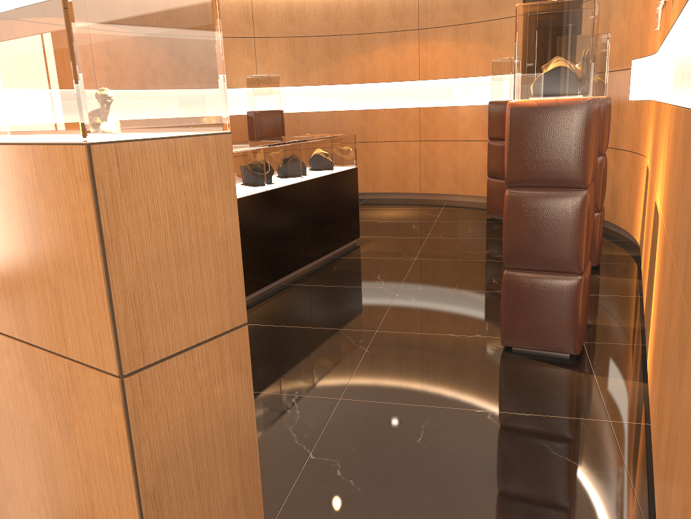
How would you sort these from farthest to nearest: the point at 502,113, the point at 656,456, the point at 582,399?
the point at 502,113, the point at 582,399, the point at 656,456

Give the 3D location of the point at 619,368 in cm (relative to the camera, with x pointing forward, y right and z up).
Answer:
(340, 156, -62)

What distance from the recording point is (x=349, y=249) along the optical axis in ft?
21.4

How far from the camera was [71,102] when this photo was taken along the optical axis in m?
1.22

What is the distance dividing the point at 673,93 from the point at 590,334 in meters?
1.66

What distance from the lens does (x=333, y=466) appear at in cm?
258

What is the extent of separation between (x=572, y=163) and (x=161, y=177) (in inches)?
99.9

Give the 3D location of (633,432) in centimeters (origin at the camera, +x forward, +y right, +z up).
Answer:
(275, 132, -79)

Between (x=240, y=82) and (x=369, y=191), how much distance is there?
105 inches

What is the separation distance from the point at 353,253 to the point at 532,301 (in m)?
2.98

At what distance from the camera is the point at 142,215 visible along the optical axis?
1334 millimetres

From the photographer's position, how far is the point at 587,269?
11.6 feet

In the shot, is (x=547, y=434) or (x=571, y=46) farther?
(x=571, y=46)

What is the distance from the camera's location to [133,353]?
136 cm

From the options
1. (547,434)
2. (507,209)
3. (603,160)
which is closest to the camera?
(547,434)

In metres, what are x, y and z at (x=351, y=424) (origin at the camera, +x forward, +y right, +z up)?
(2.92, 0.03, -0.80)

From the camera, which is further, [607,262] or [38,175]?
[607,262]

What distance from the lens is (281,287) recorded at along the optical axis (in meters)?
5.22

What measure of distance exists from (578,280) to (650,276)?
459 mm

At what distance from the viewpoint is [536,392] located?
316 cm

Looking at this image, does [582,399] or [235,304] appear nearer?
[235,304]

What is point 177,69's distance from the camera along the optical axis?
4.50 feet

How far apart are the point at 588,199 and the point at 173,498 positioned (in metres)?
2.67
